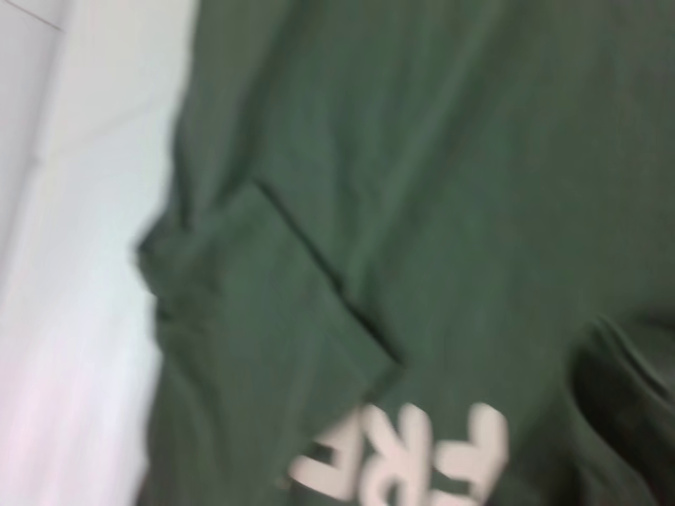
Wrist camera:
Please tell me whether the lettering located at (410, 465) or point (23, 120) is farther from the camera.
point (23, 120)
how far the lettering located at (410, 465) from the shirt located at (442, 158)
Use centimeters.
13.9cm
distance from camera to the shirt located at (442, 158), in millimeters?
302mm
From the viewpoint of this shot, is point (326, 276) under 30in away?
yep
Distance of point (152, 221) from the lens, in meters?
0.477m
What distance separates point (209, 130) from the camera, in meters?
0.474m
